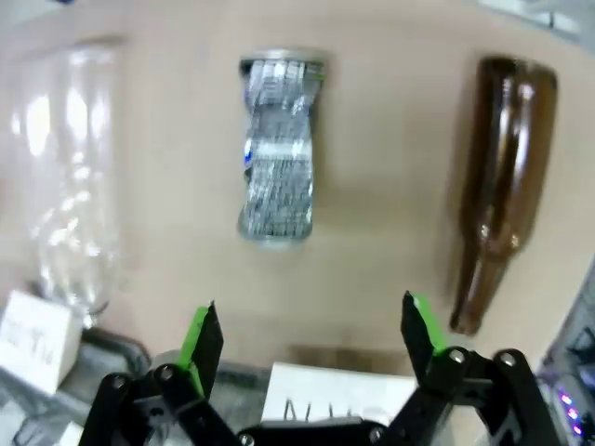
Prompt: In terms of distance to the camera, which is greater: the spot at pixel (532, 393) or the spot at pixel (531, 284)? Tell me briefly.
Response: The spot at pixel (531, 284), I'd say.

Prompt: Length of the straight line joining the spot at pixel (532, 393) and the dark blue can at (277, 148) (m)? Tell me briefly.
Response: About 0.168 m, straight-line.

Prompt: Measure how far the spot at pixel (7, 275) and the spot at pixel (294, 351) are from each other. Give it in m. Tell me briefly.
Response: Just about 0.414 m.

